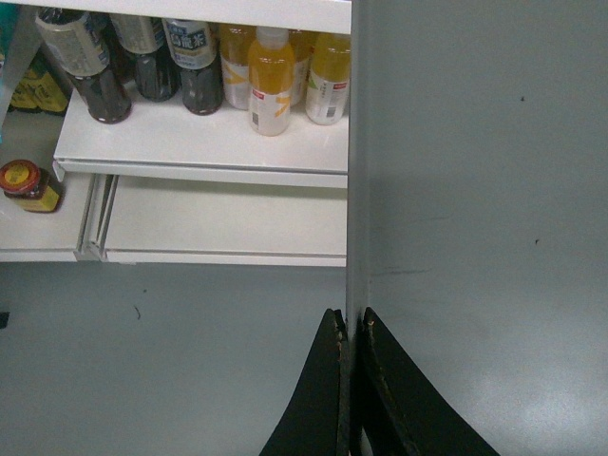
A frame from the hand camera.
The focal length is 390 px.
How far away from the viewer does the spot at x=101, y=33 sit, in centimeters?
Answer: 49.4 cm
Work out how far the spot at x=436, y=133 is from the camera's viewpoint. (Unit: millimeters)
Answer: 122 mm
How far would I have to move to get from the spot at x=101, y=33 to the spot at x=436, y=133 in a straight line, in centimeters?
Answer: 53.8 cm
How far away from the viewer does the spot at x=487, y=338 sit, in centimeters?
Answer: 10.9 cm
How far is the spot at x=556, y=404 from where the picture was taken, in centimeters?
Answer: 11.0 cm
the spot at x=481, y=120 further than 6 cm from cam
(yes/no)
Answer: yes
